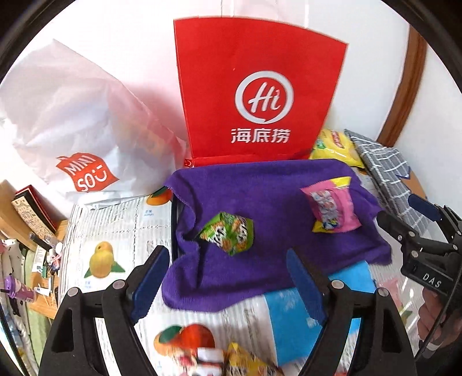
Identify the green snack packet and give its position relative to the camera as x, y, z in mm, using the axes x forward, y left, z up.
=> (217, 0, -40)
